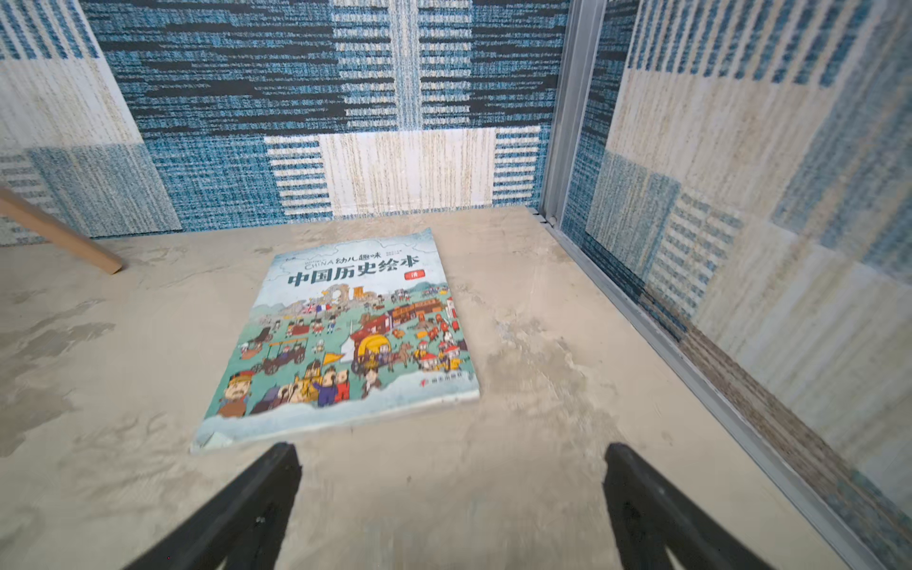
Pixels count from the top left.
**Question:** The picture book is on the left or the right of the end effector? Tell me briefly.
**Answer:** The lateral correction needed for the picture book is to the left.

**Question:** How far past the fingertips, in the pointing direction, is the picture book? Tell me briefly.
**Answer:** Along the tool axis, the picture book sits beyond the tool tip by 15.6 cm.

